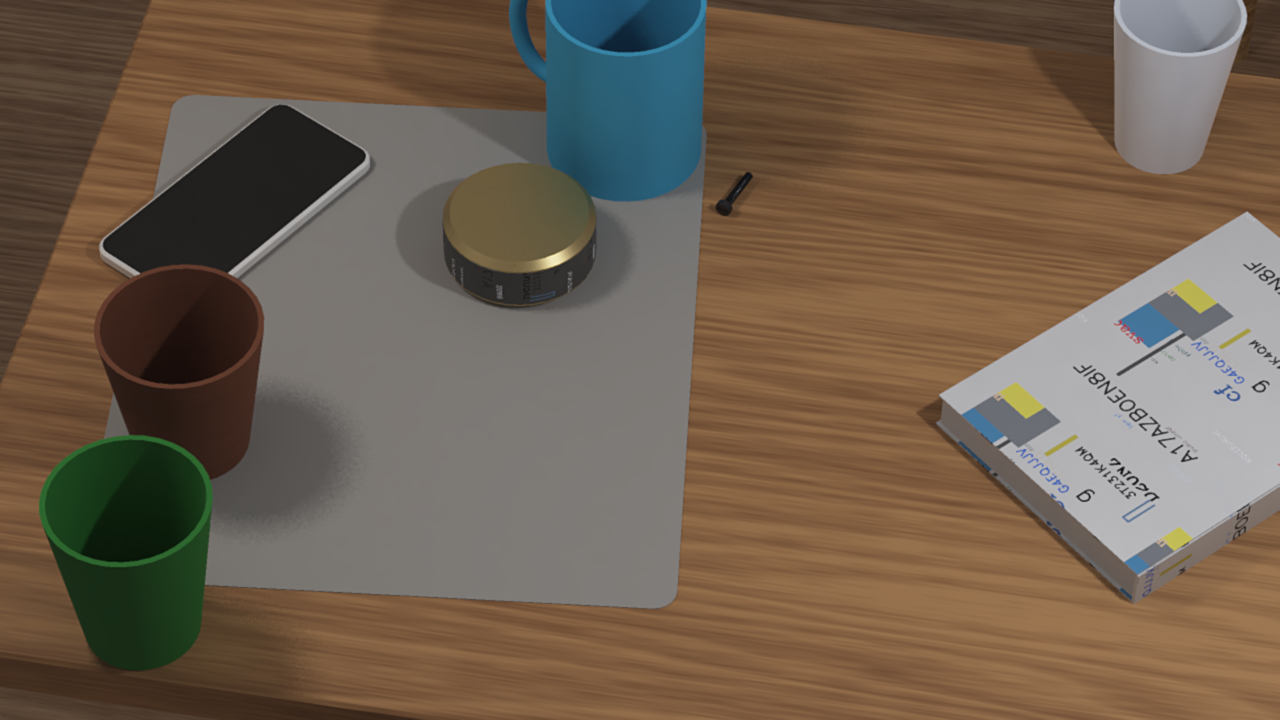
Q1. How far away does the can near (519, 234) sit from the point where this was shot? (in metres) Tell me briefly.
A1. 2.06 m or so.

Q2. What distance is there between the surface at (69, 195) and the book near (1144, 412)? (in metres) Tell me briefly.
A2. It comes to 1.34 m.

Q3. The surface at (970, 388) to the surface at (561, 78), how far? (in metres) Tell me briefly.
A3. It's about 0.29 m.

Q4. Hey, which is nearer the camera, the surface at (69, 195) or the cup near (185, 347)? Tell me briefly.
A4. The cup near (185, 347) is nearer the lens.

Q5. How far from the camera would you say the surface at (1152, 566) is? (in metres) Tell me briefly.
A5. It's roughly 1.92 m from the lens.

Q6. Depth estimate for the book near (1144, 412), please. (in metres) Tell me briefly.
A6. The book near (1144, 412) sits about 1.99 m away.

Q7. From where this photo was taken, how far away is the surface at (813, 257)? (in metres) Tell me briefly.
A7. Depth: 2.10 m.

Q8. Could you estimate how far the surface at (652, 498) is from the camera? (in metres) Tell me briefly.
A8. 1.98 m or so.

